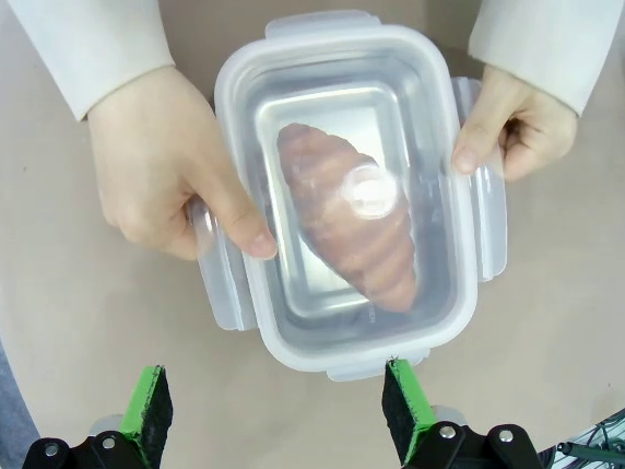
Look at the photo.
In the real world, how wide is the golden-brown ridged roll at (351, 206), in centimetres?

about 7.1 cm

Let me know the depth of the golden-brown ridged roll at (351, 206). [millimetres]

about 247 mm

